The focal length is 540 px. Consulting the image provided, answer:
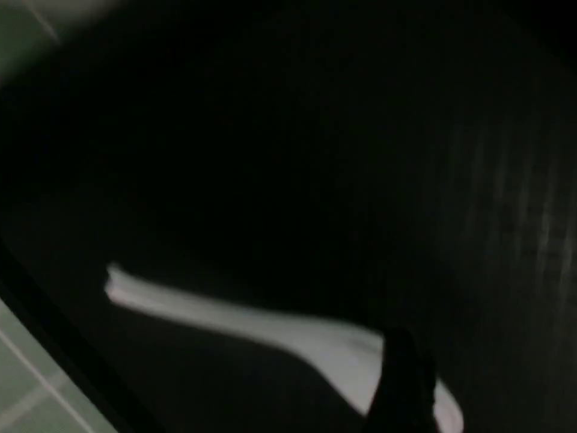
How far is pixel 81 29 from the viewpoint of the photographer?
0.27 metres

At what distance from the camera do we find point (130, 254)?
0.27m

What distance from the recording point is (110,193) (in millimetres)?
266

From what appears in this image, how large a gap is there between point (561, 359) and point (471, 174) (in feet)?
0.30

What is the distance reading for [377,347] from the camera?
244mm

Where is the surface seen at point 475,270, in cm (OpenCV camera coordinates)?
(8.3, 2.4, 23.8)

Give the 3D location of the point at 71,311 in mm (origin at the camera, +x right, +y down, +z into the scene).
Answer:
(-103, 45, 269)

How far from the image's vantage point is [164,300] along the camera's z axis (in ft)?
0.86

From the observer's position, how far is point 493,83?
0.779ft

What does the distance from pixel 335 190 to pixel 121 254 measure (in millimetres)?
106

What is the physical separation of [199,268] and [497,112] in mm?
154

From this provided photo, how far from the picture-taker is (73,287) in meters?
0.27

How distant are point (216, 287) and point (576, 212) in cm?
16.6

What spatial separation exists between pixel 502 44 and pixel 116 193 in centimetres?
18.9

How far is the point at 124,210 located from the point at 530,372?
19.9cm

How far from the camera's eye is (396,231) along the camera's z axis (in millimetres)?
244

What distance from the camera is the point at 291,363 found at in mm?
252

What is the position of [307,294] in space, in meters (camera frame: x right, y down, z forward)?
(0.009, 0.036, 0.250)
